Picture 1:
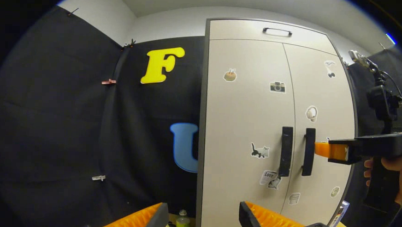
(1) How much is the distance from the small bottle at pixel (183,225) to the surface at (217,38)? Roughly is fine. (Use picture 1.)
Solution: ~86 centimeters
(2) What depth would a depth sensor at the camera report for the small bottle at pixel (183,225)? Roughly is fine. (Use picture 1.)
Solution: ~46 centimeters
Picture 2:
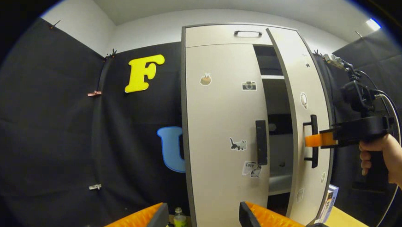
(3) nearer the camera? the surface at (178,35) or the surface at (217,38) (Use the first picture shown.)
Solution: the surface at (217,38)
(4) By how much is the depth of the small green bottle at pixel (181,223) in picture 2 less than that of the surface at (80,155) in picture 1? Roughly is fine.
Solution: 12 centimeters
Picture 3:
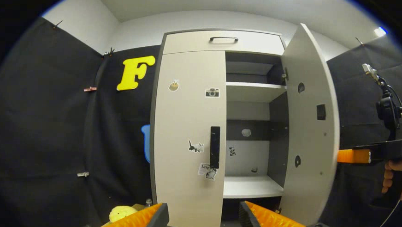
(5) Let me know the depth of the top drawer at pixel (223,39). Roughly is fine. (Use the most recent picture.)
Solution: ~55 centimeters
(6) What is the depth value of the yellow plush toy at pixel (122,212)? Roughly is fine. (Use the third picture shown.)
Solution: ~57 centimeters
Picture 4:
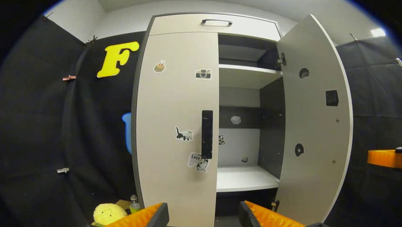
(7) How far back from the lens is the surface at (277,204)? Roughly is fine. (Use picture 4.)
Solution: ~38 centimeters
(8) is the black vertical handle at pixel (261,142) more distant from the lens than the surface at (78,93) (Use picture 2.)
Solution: no
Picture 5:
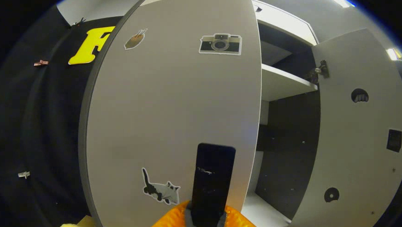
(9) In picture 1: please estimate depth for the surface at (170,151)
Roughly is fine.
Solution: ~81 centimeters
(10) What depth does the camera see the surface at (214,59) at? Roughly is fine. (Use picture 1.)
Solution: ~45 centimeters
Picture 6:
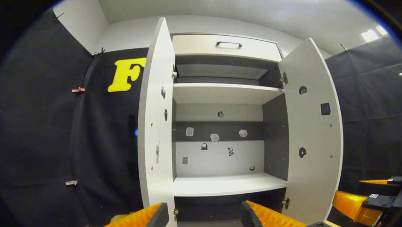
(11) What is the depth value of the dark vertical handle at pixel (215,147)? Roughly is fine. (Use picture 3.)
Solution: ~44 centimeters
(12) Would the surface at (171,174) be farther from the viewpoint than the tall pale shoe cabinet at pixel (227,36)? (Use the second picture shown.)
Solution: yes
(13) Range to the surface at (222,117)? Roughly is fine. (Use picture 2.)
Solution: ~46 centimeters
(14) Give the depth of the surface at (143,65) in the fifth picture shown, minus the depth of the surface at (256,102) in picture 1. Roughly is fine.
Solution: -19 centimeters
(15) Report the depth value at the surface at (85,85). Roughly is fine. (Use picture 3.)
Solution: ~88 centimeters
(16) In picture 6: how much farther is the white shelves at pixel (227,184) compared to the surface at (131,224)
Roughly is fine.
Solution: ~50 centimeters
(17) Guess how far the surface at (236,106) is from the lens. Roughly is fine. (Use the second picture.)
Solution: ~46 centimeters
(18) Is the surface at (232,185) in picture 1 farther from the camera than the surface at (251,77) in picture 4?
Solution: no
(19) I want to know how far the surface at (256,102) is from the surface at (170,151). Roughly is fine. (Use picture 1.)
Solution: ~60 centimeters
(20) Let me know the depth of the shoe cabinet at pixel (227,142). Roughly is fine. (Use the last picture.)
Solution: ~79 centimeters
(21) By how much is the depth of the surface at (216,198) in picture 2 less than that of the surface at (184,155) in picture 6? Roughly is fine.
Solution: 36 centimeters
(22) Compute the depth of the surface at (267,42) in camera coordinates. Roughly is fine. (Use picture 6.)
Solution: ~62 centimeters
